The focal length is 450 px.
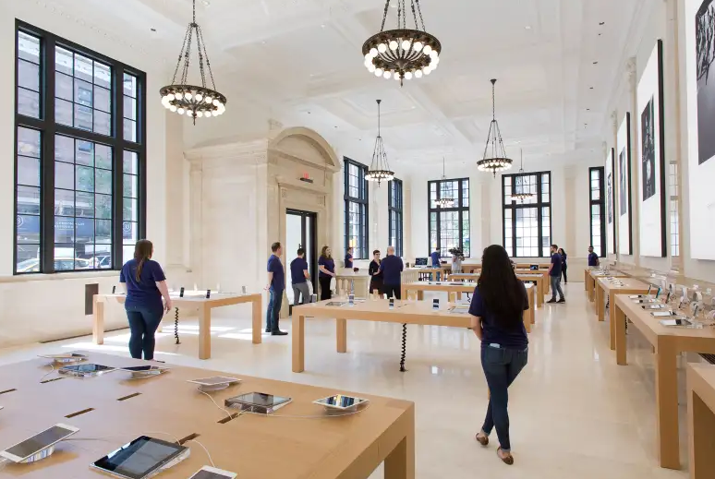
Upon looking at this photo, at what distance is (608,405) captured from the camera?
14.4 feet

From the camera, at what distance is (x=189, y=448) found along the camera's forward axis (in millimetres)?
1696

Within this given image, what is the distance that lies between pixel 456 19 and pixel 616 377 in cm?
668

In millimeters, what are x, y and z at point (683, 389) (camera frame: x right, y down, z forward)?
(3609, 1668, 4921)

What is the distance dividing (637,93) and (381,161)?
447 inches

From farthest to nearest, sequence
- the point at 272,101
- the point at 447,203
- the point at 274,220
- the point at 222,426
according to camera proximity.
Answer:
the point at 447,203 → the point at 272,101 → the point at 274,220 → the point at 222,426

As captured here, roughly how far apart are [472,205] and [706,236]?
17414 millimetres

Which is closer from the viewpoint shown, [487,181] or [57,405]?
[57,405]

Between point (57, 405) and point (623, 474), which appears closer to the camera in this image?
point (57, 405)

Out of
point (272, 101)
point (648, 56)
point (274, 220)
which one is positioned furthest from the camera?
point (272, 101)

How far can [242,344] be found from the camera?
292 inches

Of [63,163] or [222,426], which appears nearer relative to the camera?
[222,426]

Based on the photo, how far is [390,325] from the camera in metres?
8.98

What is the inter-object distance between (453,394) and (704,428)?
2.62 metres

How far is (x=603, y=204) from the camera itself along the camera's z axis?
19622mm

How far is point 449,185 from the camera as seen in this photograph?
22564 mm

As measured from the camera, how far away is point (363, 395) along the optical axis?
225 cm

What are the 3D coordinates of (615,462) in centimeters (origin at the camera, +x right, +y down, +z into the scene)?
(186, 161, 321)

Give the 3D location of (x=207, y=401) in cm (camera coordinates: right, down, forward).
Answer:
(-74, 80, 223)

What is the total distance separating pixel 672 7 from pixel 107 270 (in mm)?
10068

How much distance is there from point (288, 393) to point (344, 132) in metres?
14.1

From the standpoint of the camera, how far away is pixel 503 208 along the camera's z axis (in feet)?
70.4

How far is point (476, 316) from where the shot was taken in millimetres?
3303
